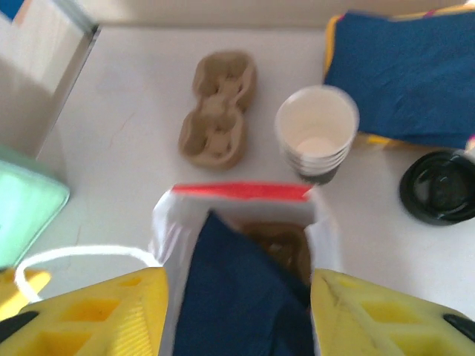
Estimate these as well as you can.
Query: From the camera's view, does putting your hand on the left side of the loose black lid and pushing move the loose black lid toward the brown cup carrier?
Result: no
Query: Someone directly in front of the camera, looking back at it, wants to face the loose black lid. Should they turn right or left?
Result: left
Query: If the robot must leave behind whichever item appears nearer the top of the photo, which of the brown cup carrier or the loose black lid does it take?
Result: the brown cup carrier
Query: Do you disagree or agree: the gripper isn't to the left of the brown cup carrier in the wrist camera image.
Result: disagree
Query: Suppose the picture is drawn on a screen starting at its bottom row. Which shows up first, the brown cup carrier or the loose black lid?
Result: the brown cup carrier
